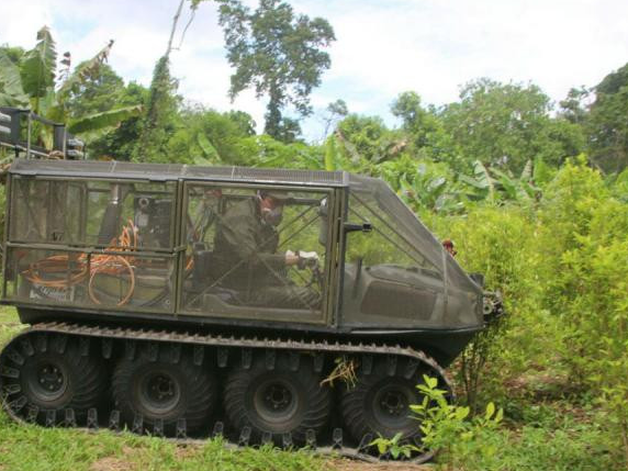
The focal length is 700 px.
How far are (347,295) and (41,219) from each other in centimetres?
255

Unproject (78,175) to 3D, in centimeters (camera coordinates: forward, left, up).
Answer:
(545, 186, 48)

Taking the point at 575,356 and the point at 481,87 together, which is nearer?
the point at 575,356

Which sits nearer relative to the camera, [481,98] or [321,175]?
[321,175]

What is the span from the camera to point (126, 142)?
19855 millimetres

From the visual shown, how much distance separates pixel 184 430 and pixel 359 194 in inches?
96.9

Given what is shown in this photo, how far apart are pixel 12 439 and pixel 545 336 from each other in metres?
4.70

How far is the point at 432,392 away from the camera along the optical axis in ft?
14.3

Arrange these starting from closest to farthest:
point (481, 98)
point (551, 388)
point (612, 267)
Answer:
point (612, 267)
point (551, 388)
point (481, 98)

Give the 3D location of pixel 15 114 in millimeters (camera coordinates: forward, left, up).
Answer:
(1217, 527, 214)

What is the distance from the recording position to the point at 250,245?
5475 mm

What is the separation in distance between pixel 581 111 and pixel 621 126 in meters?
10.4

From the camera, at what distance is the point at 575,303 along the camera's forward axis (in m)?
5.21

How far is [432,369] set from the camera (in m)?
5.66

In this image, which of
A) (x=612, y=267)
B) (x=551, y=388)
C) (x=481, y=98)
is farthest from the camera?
(x=481, y=98)

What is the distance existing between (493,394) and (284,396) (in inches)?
87.7

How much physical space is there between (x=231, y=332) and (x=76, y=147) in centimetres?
369

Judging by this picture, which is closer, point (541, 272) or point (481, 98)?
point (541, 272)

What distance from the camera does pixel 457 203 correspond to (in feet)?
50.9

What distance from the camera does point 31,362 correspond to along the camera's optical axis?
19.5 feet

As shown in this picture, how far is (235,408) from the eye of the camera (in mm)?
5864

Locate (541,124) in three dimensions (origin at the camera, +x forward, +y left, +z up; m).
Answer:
(34.71, -10.78, 5.25)

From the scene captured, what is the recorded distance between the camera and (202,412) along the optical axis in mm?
5898
